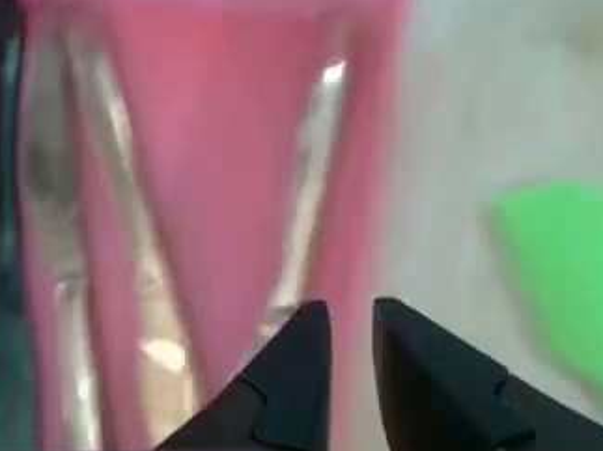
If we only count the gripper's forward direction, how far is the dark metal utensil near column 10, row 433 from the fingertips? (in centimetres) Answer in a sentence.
Depth-wise, along the approach, the dark metal utensil near column 10, row 433 lies in front of the fingers by 6.3 centimetres.
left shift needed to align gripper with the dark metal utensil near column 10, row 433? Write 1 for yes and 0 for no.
1
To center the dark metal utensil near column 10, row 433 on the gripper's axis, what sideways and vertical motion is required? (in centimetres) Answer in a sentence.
The alignment correction needed for the dark metal utensil near column 10, row 433 in the gripper's own frame is 10.1 centimetres to the left and 7.9 centimetres down.
